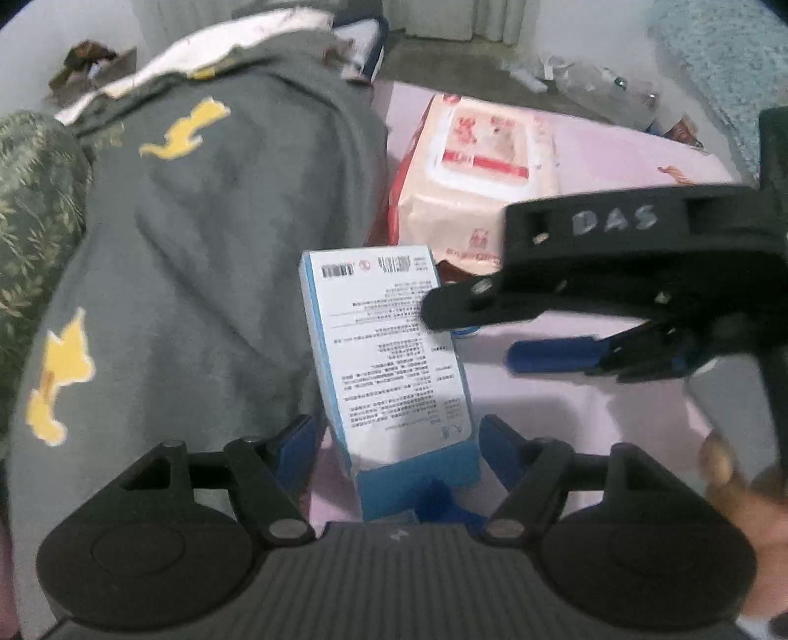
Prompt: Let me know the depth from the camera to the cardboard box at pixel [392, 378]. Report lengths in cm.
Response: 17

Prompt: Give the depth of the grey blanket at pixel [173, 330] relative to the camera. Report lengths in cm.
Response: 14

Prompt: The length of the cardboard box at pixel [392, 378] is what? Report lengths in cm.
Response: 12

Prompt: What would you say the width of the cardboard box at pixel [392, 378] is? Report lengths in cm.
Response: 7

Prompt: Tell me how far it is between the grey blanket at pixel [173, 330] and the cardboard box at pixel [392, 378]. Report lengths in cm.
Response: 10

